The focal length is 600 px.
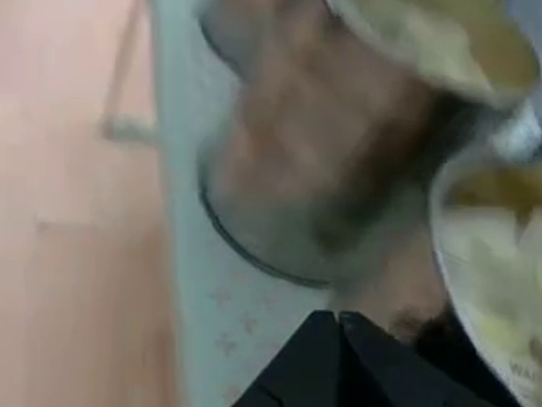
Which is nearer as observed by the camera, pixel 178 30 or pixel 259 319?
pixel 259 319

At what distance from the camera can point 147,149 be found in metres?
0.402

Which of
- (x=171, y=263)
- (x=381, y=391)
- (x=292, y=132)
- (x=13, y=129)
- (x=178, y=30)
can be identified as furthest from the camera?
(x=13, y=129)

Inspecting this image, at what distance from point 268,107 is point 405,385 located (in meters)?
0.107

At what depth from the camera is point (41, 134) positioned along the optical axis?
376 millimetres

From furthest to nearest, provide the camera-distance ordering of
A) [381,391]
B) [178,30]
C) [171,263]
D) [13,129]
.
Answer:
[13,129] > [178,30] > [171,263] > [381,391]

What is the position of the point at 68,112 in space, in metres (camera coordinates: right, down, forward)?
(-0.134, -0.060, 0.397)

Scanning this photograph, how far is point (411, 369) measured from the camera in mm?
79

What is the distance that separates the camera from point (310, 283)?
194 mm

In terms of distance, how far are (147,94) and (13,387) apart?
0.235 metres

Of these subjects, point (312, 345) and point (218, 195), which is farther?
point (218, 195)

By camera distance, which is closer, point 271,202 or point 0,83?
point 271,202

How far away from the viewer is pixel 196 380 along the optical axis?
0.521ft

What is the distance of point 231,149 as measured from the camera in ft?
0.610

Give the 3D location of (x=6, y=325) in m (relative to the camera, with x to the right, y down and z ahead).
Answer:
(-0.130, 0.060, 0.289)

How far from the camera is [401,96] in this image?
142 mm

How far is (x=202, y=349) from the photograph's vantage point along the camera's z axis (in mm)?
166

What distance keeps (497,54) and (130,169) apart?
26.2cm

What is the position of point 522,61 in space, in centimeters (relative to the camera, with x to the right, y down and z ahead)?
(7.1, -4.0, 16.8)

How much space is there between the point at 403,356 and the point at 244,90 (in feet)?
0.374

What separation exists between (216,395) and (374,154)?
0.076 metres

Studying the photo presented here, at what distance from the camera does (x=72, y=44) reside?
17.39 inches

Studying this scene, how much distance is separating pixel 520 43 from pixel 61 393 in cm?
24.4
